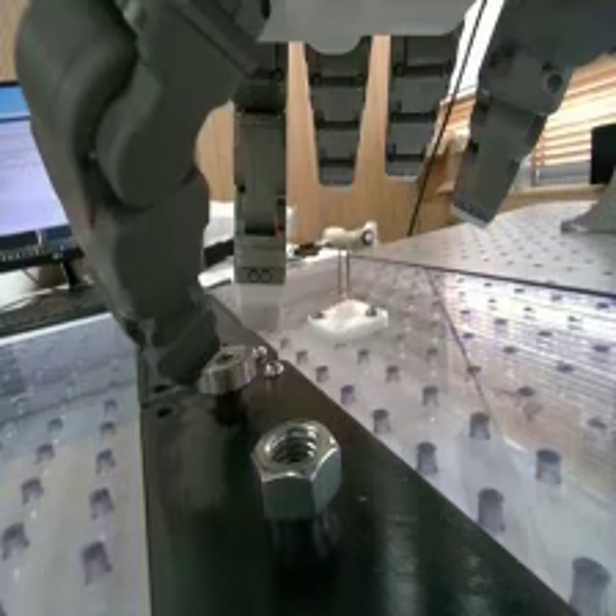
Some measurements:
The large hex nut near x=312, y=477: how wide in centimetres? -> 1.8 cm.
